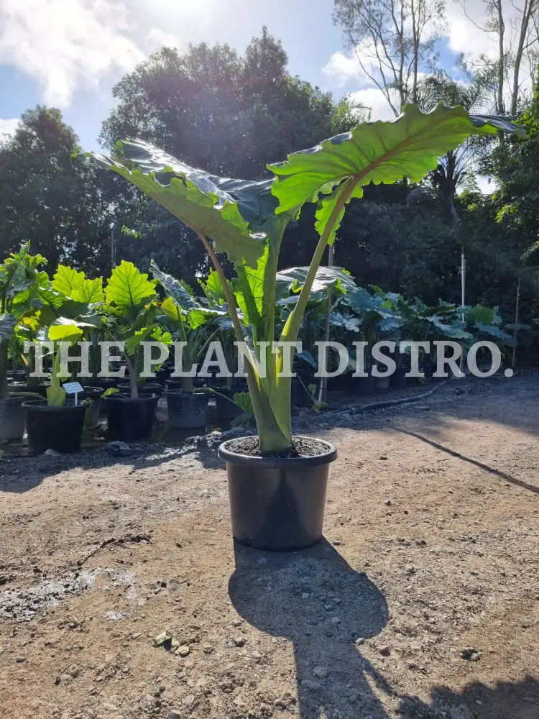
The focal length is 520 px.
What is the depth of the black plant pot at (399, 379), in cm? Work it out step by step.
Opposite edges: (398, 367), (398, 389)
True size ≈ 35.4 cm
Size in the image = 389 - 367 = 22 px
Depth = focal length · true size / size in the image = 520 · 35.4 / 22 = 836.7 cm
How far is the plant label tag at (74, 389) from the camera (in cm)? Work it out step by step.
Opposite edges: (64, 389), (82, 386)
True size ≈ 13.5 cm
Size in the image = √((82 - 64)² + (389 - 386)²) = 18 px
Depth = focal length · true size / size in the image = 520 · 13.5 / 18 = 390.0 cm
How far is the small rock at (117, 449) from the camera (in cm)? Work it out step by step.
Opposite edges: (105, 448), (133, 450)
True size ≈ 21.0 cm
Size in the image = √((133 - 105)² + (450 - 448)²) = 28 px
Depth = focal length · true size / size in the image = 520 · 21.0 / 28 = 390.0 cm
